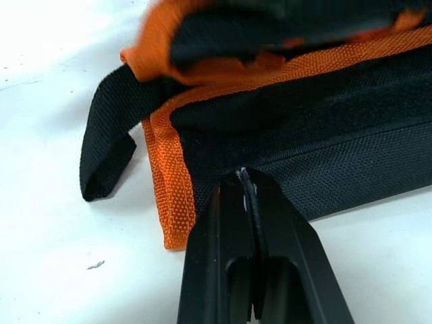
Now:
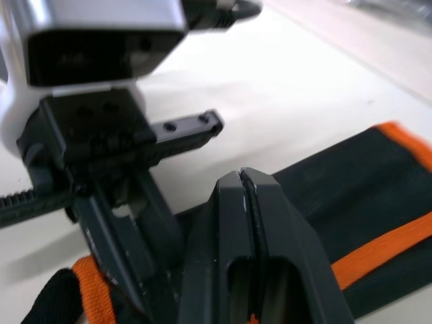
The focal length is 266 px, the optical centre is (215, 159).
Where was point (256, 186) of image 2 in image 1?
on the gripper
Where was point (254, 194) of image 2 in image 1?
on the gripper
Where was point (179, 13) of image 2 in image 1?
out of view
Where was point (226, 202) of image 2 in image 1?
on the gripper
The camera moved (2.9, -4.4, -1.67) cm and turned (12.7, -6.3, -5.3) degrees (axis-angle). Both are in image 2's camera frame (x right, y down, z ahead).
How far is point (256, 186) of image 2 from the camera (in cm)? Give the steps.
Same point in image 1: it moves with the camera, so can't triangulate
Estimated depth: about 7.3 cm
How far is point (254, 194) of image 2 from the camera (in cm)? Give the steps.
Same point in image 1: it moves with the camera, so can't triangulate
Estimated depth: about 7.1 cm
